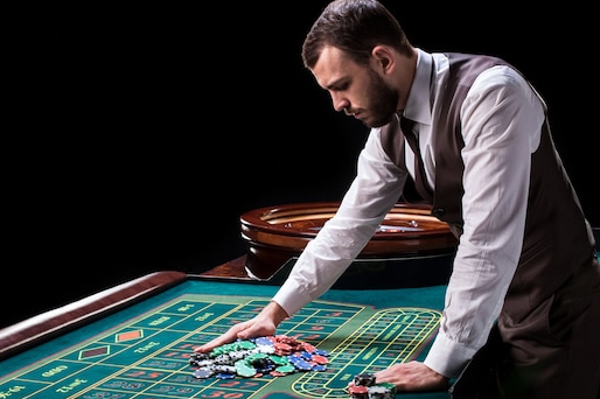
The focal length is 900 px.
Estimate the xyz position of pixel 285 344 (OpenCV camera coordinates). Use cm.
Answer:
(-4, 40, 245)

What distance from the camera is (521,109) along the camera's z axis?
2245 mm

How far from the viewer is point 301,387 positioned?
2.15 meters

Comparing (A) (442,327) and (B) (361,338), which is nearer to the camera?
(A) (442,327)

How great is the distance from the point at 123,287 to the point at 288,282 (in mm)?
680

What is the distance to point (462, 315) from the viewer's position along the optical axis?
2.17 meters

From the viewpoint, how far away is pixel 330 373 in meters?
2.27

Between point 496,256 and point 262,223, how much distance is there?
74.1 inches

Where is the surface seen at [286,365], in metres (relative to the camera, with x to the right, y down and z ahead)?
(-0.03, 0.43, 2.30)

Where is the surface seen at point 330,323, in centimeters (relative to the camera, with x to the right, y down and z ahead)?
(10, 39, 281)

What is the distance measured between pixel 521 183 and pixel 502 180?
0.19 ft

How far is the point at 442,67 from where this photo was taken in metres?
2.49

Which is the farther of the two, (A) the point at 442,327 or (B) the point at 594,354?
(B) the point at 594,354

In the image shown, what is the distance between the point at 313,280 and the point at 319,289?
0.05 m

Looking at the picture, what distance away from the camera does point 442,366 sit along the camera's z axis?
2.12 meters

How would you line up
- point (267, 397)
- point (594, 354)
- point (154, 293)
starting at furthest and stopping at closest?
1. point (154, 293)
2. point (594, 354)
3. point (267, 397)

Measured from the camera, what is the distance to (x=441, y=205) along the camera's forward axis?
8.38 ft

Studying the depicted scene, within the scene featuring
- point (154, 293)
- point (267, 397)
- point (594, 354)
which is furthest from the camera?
point (154, 293)

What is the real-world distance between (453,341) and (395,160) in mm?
752

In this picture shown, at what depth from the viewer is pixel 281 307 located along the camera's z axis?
271 centimetres

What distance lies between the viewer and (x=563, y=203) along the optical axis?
244 cm

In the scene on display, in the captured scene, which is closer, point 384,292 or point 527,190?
point 527,190

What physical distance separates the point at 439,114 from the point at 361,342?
0.69 metres
